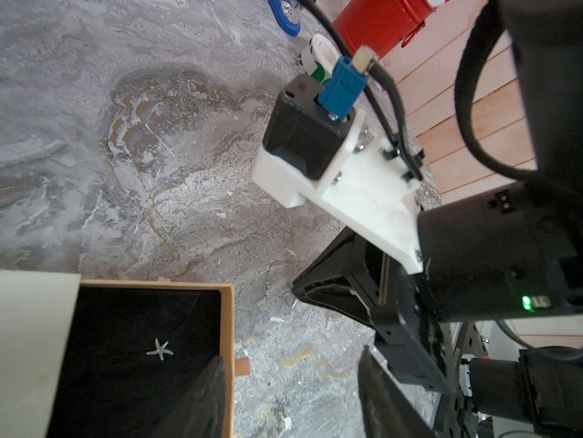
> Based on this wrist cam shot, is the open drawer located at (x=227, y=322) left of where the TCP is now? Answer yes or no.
Yes.
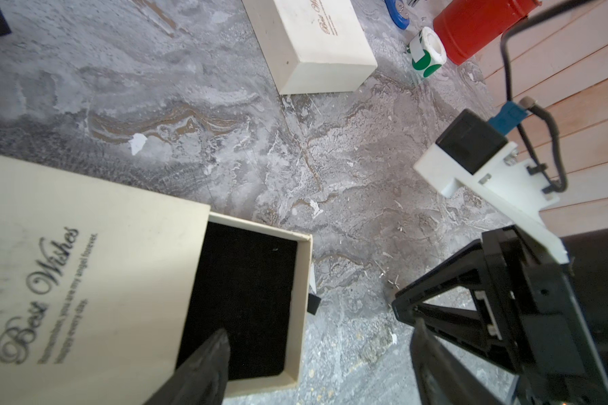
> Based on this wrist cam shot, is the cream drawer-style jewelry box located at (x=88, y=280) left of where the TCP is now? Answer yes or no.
Yes.
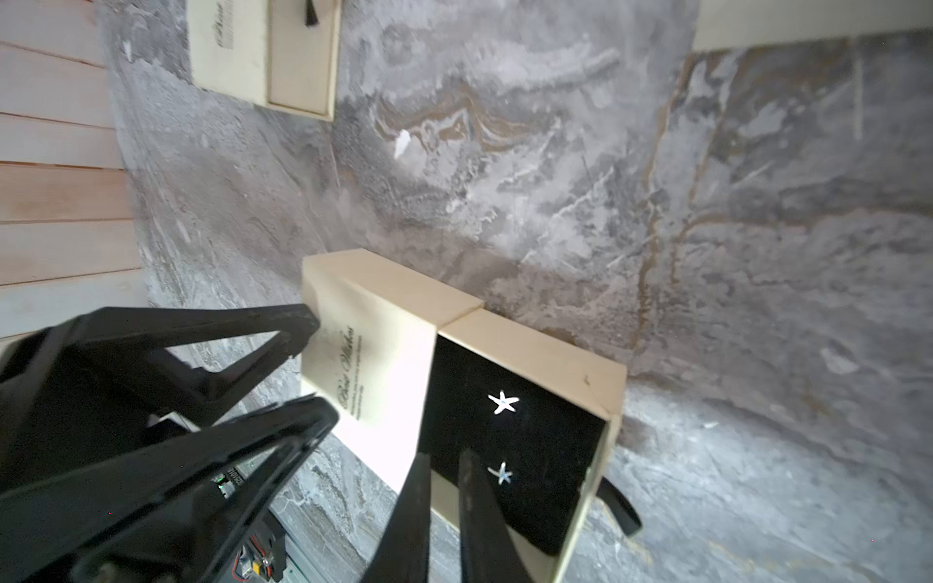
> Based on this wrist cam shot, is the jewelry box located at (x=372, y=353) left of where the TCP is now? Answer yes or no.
Yes.
